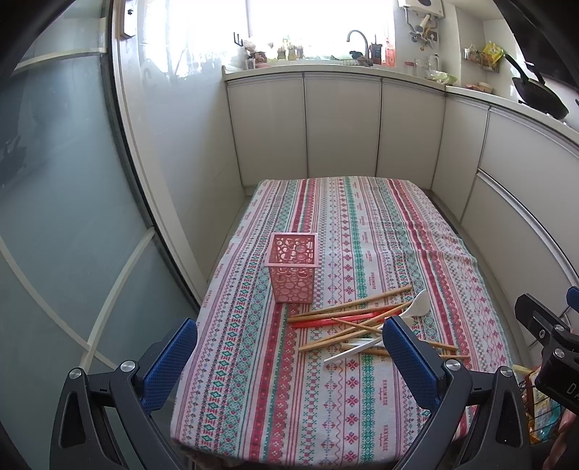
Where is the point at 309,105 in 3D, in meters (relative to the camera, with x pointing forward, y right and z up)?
(0.961, 0.097, 0.766)

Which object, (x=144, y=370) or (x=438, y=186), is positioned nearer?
(x=144, y=370)

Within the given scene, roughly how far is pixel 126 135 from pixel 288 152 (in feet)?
3.315

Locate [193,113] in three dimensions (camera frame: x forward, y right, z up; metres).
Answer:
(0.664, -0.367, 0.530)

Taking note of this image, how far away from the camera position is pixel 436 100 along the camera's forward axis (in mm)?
818

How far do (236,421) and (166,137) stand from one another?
72.1 centimetres

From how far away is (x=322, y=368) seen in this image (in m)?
0.299

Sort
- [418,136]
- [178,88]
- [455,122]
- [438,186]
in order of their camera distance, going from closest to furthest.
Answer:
[178,88]
[455,122]
[418,136]
[438,186]

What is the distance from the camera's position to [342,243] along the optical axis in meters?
0.509

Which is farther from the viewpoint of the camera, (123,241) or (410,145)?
(410,145)

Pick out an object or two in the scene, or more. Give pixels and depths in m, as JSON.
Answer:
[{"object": "pink perforated holder", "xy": [292, 267], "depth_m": 0.318}, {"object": "striped tabletop", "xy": [347, 398], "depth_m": 0.261}]

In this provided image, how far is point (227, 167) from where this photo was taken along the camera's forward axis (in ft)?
3.447

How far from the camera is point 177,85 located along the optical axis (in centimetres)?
51.4

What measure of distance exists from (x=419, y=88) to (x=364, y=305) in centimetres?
120.8

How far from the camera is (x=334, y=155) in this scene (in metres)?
1.146

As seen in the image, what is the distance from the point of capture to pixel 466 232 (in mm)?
886

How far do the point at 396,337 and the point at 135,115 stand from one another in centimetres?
45.9

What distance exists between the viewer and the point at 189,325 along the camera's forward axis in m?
0.099
